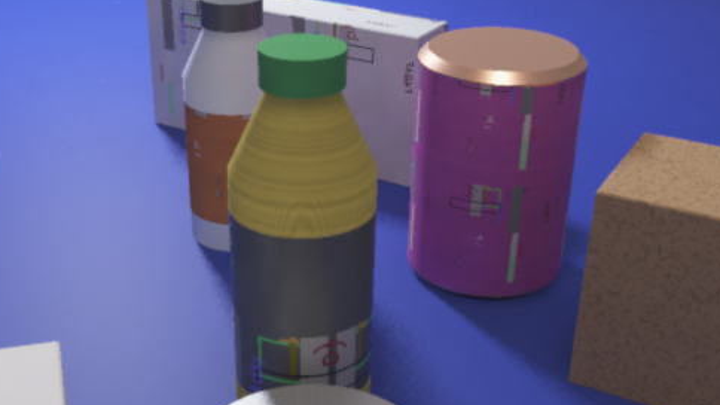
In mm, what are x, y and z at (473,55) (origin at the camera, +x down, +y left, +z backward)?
(-63, -49, -452)

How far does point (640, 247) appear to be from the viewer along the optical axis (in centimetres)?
38.6

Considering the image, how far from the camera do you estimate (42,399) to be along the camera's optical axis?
0.27 m

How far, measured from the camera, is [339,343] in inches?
14.58

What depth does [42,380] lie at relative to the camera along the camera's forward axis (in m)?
0.28

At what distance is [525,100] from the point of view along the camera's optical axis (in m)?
0.43

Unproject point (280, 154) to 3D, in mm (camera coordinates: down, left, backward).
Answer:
(-16, 26, -342)

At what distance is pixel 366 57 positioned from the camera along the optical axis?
1.879 feet

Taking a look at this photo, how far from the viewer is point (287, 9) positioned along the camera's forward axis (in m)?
0.60

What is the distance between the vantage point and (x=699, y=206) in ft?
1.23

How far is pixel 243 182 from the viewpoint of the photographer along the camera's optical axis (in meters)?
0.35
